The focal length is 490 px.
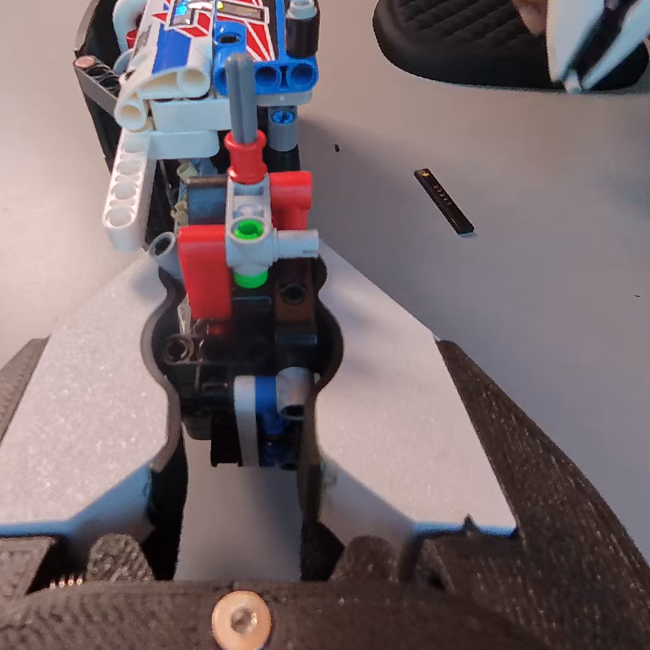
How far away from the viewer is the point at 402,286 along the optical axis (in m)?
0.230

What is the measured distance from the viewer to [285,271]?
0.326 ft

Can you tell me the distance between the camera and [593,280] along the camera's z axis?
25.2 cm

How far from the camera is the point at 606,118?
0.338m

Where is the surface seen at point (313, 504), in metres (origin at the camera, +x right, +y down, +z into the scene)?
(-0.003, 0.029, 0.082)

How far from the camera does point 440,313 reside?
0.739ft

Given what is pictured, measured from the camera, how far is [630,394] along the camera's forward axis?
218 mm

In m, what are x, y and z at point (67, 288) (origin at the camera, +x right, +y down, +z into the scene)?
(-0.113, -0.016, 0.197)

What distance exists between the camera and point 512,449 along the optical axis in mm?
81

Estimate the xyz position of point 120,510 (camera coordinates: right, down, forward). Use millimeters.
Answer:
(-28, 25, 65)

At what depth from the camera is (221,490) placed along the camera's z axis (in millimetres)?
165

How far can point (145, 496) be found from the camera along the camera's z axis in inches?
2.67
